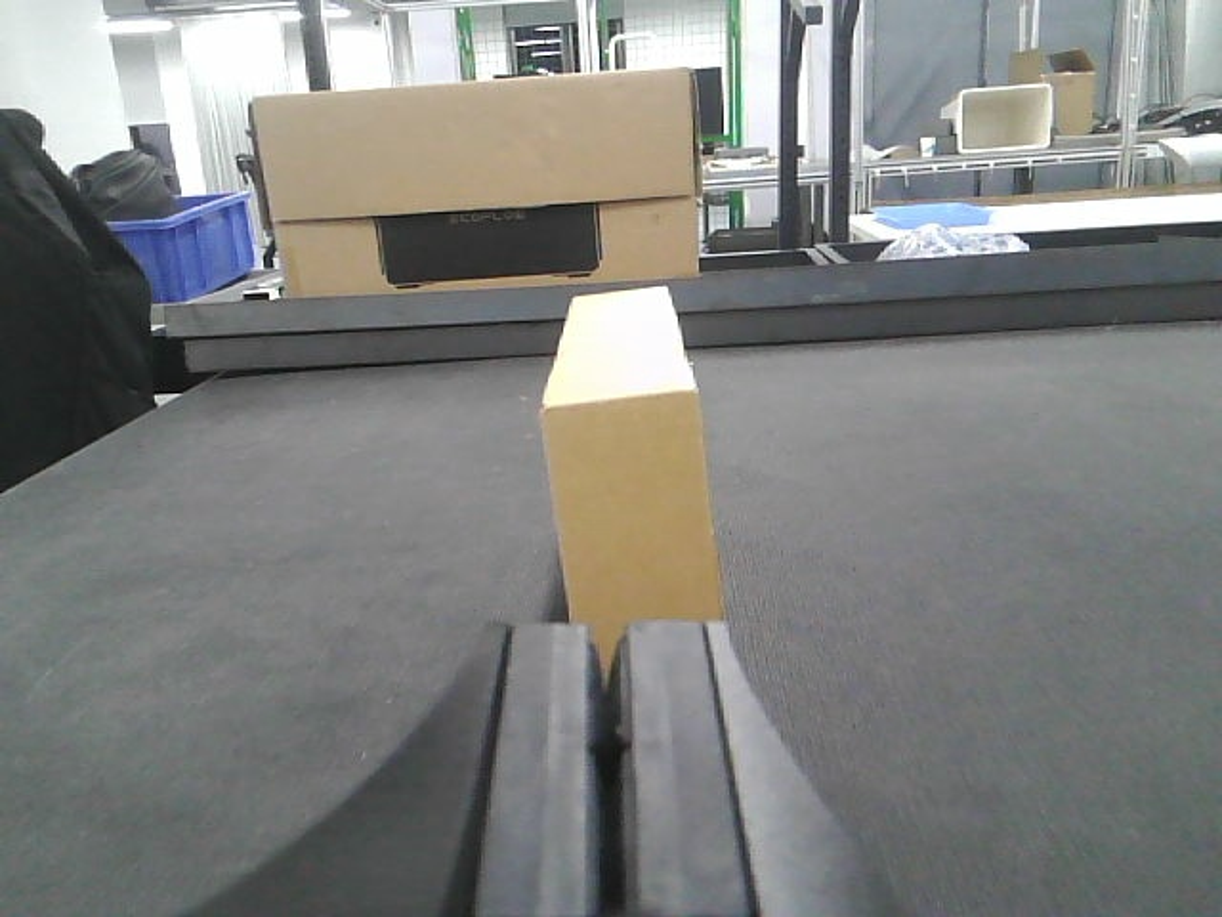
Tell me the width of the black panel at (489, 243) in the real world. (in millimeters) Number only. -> 70
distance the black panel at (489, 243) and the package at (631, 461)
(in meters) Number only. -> 0.780
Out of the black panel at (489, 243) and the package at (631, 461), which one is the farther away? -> black panel
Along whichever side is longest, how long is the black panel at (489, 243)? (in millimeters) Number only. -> 242
